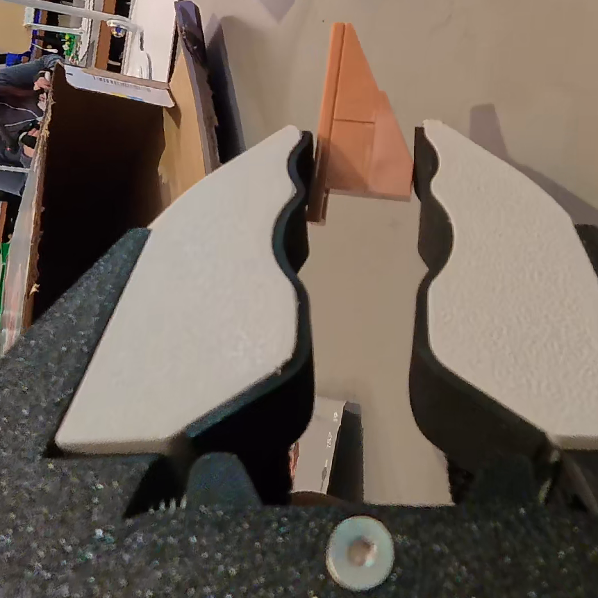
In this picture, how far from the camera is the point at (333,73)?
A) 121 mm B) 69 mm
A) 121 mm
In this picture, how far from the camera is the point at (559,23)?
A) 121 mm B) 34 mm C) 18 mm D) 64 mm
A) 121 mm
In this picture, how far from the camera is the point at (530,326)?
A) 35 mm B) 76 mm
B) 76 mm
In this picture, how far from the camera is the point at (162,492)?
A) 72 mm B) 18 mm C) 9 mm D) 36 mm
A) 72 mm
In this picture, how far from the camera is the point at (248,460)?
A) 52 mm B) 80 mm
B) 80 mm
